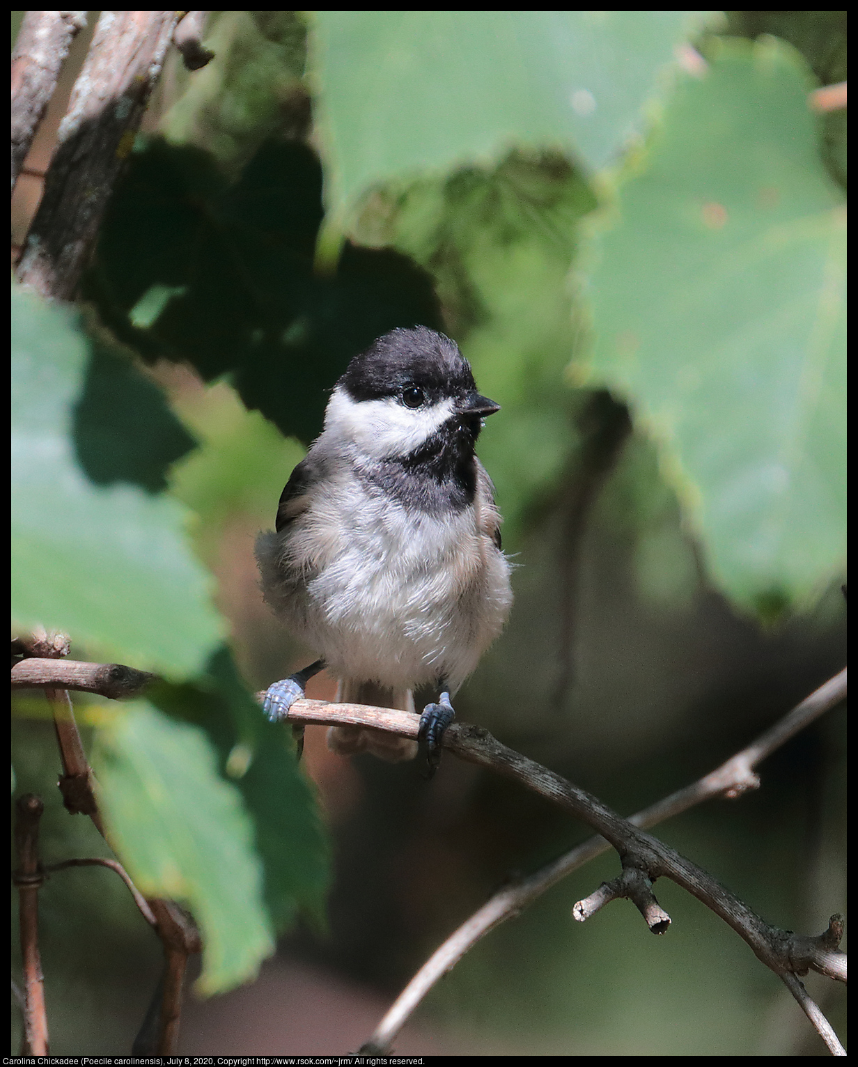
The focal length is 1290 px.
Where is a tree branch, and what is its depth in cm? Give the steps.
Position in the image: (617, 831)
Edges: (47, 678), (841, 921)
Apparent size = sqrt((841 - 47)^2 + (921 - 678)^2) = 830 px
True size ≈ 14.7 cm
Depth = focal length * true size / apparent size = 1290 * 14.7 / 830 = 22.8 cm
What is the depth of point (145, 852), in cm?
16.8
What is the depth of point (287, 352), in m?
0.255
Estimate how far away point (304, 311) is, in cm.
25.5
